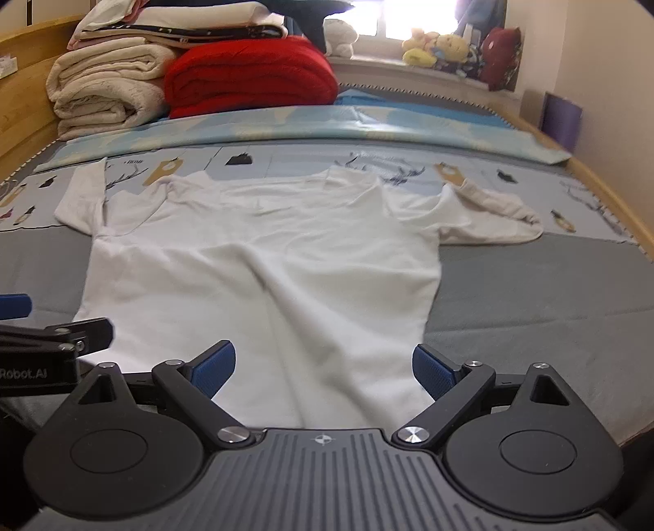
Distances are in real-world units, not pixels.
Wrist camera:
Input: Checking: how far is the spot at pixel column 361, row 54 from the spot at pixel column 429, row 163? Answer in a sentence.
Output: Between the spot at pixel column 361, row 54 and the spot at pixel column 429, row 163, the distance is 1.228 m.
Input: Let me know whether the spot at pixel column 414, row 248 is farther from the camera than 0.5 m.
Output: no
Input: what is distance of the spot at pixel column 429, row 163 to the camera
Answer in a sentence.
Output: Relative to the camera, the spot at pixel column 429, row 163 sits at a depth of 0.612 m.
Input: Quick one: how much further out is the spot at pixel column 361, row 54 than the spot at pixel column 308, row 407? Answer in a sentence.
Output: The depth of the spot at pixel column 361, row 54 exceeds that of the spot at pixel column 308, row 407 by 1.131 m.
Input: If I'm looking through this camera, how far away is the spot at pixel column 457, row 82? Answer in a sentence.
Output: In this image, the depth of the spot at pixel column 457, row 82 is roughly 1.165 m.
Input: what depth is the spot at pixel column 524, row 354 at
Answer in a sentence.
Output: The spot at pixel column 524, row 354 sits 0.271 m from the camera.
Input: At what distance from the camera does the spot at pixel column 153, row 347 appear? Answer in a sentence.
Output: The image puts the spot at pixel column 153, row 347 at a depth of 0.264 m.
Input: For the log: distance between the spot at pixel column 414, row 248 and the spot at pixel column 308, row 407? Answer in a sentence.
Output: Between the spot at pixel column 414, row 248 and the spot at pixel column 308, row 407, the distance is 0.244 m.
